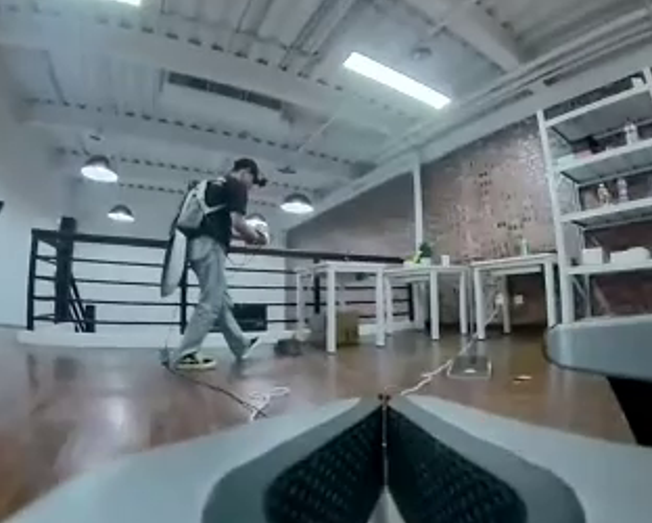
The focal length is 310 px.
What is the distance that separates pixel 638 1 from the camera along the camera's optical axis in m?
1.45

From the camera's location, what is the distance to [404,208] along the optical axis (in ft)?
15.50

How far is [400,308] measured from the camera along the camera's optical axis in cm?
446.3

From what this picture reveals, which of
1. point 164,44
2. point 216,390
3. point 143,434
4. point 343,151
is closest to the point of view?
point 143,434

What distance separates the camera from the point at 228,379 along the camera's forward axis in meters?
1.78

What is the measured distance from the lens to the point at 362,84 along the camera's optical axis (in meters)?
3.56

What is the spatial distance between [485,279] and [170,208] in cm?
642.0

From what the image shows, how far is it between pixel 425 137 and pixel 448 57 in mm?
1300

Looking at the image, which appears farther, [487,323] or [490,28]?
[487,323]

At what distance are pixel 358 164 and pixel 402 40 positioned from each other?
317.8 centimetres

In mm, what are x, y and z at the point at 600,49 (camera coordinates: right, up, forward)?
(2459, 1973, 1855)

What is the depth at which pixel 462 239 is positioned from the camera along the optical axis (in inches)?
146.70

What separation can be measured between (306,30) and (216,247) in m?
2.33

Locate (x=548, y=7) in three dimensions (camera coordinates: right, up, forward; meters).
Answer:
(1.977, 2.383, 1.942)

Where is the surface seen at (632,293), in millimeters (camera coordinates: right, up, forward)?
(2636, -332, 1978)

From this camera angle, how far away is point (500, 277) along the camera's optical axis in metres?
3.19

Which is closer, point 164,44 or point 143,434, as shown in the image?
point 143,434

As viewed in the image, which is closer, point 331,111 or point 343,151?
point 331,111

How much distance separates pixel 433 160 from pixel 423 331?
2.43 meters

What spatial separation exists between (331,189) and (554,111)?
180.91 inches

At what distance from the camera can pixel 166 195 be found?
6692 mm

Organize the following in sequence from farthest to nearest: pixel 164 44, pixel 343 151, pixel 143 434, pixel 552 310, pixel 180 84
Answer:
pixel 343 151 → pixel 180 84 → pixel 164 44 → pixel 552 310 → pixel 143 434

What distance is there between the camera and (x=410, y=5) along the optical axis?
2.28 metres
